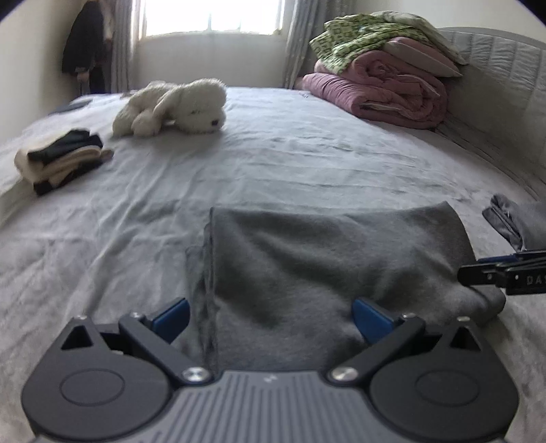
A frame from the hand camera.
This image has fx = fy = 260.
the white plush dog near (174, 106) camera range	17.5 inches
depth to the grey bedsheet near (307, 153)	17.2 inches
Distance (the white plush dog near (174, 106), the grey bedsheet near (307, 153))	11.3 inches
distance point (357, 102) to point (279, 247)	35.1 inches
farther one between point (204, 147) and point (358, 102)	point (358, 102)
camera-nearest of point (111, 203) and point (357, 102)	point (111, 203)
distance between point (204, 147) and point (458, 82)	46.1 inches
point (253, 152) z-depth	16.1 inches
